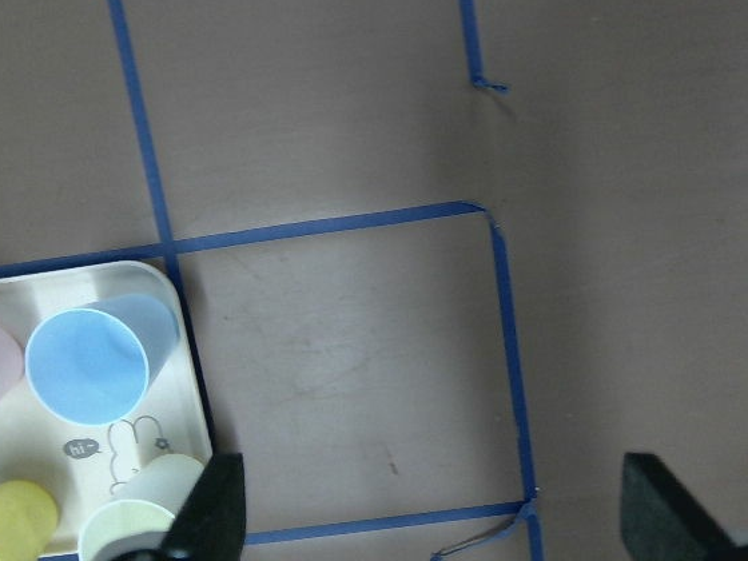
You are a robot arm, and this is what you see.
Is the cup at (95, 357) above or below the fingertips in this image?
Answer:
above
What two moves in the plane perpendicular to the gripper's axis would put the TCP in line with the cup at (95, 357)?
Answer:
left 226 mm, down 56 mm
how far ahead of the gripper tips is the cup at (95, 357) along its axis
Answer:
about 277 mm
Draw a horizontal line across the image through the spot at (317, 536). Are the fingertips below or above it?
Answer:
above
